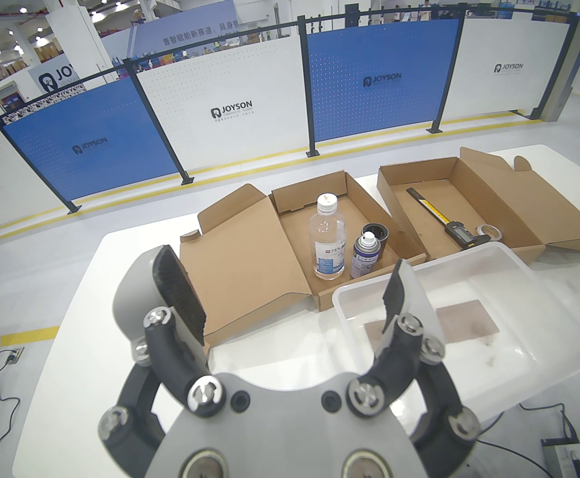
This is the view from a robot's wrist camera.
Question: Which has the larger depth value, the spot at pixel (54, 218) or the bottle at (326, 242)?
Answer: The spot at pixel (54, 218).

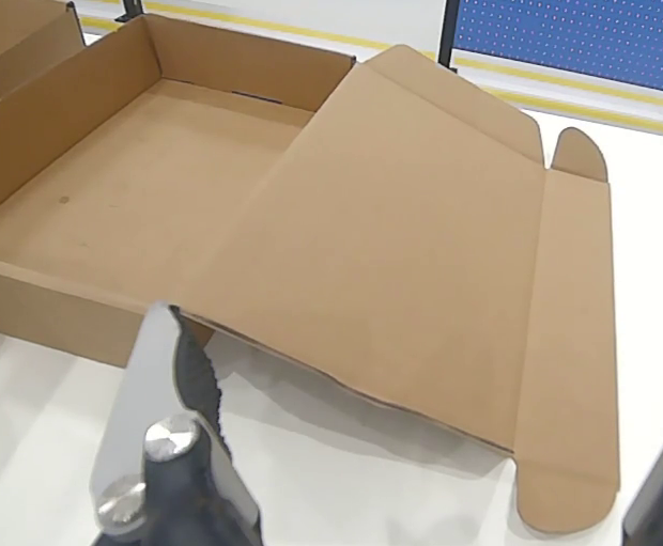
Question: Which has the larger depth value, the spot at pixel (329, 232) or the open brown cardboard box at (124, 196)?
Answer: The open brown cardboard box at (124, 196).

